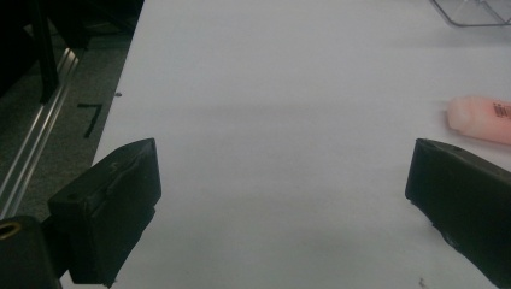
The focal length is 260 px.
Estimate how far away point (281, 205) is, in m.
0.128
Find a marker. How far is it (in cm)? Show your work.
Position in the image: (481, 118)
Opposite edges: (476, 138), (484, 97)
Apparent size = √((484 − 476)² + (138 − 97)²) = 42 px
Actual size ≈ 2.4 cm
Depth = focal length × actual size / apparent size = 260 × 2.4 / 42 = 14.9 cm
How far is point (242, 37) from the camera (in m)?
0.199
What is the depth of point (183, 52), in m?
0.190
